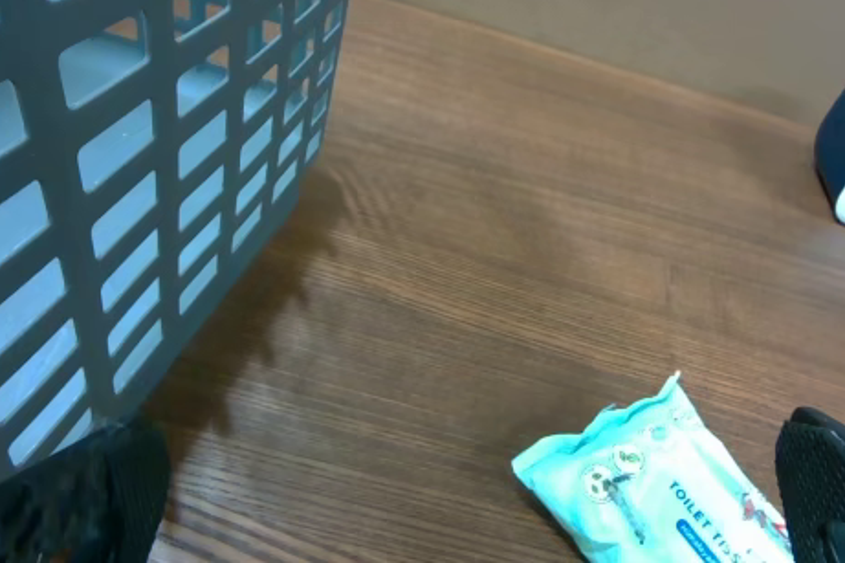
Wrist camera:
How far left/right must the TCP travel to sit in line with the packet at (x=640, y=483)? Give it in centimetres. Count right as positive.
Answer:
+6.3
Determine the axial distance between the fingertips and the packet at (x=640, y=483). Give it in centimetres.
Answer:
9.0
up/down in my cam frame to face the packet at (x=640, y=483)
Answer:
down
